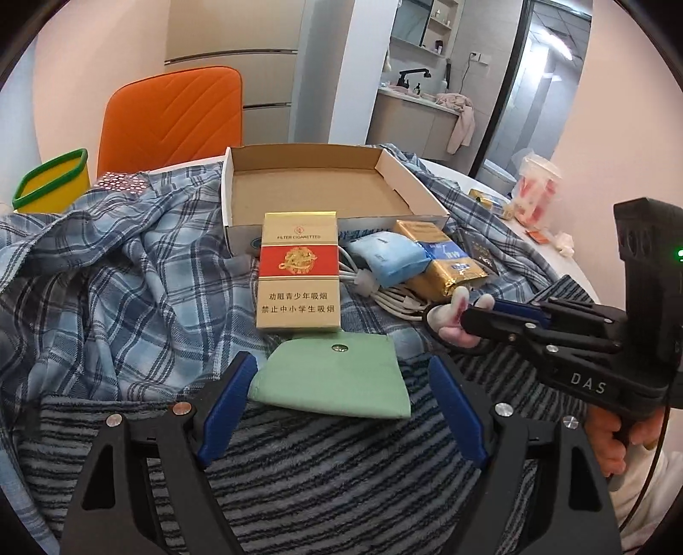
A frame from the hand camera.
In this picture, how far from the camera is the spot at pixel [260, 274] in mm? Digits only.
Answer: 171
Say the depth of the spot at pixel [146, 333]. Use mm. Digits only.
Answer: 160
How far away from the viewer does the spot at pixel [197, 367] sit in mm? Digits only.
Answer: 149
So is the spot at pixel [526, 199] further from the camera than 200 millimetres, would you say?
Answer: yep
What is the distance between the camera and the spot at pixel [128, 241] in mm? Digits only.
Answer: 189
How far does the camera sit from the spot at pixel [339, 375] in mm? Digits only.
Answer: 124
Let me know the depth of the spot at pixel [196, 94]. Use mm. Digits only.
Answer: 347
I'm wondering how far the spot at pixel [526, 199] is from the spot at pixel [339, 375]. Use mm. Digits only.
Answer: 505
